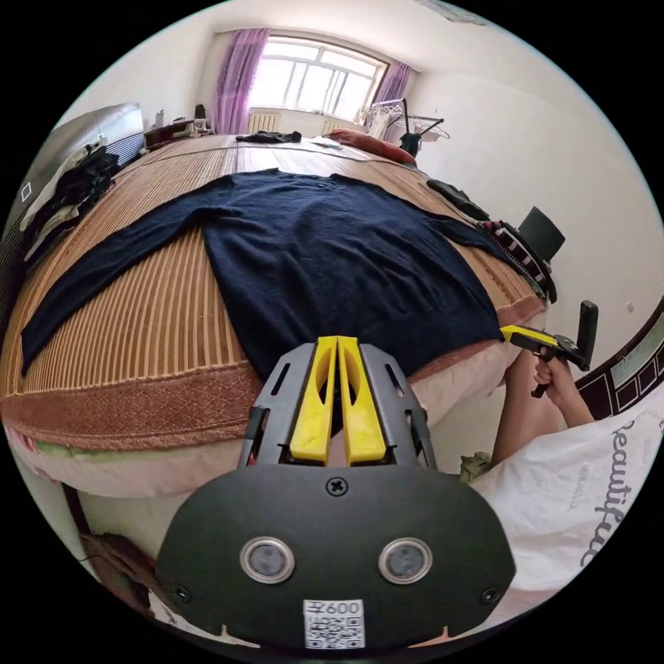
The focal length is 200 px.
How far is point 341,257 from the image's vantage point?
0.336 metres

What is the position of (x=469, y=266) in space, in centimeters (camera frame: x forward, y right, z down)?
(46.7, 39.7, -20.4)

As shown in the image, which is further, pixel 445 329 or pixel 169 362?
pixel 445 329

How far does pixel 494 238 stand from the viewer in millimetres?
732

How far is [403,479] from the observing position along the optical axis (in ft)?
0.153

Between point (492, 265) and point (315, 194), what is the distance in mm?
673

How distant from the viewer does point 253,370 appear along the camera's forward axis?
206 mm

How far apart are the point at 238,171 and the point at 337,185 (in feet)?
1.165

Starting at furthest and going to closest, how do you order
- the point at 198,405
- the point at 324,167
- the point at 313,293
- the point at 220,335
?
the point at 324,167 > the point at 313,293 > the point at 220,335 > the point at 198,405

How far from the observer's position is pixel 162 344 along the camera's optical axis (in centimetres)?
18.2

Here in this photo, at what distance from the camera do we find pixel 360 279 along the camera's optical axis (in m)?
0.317

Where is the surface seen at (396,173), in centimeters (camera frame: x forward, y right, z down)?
(89.0, 37.8, -97.4)

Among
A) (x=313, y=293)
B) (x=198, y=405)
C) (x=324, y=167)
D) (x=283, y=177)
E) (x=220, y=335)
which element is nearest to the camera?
(x=198, y=405)

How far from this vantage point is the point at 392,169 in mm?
930

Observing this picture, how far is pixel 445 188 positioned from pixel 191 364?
1.324 meters

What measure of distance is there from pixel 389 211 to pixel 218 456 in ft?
2.344

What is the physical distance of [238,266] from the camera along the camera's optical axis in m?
0.267

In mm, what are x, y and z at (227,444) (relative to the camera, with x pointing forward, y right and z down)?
(162, -107, 108)

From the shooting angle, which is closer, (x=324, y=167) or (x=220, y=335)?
(x=220, y=335)

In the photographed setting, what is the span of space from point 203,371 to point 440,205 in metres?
1.128

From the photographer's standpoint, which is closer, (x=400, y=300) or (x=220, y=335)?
(x=220, y=335)

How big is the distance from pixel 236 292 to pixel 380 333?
0.680 ft

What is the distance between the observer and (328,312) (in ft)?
0.873
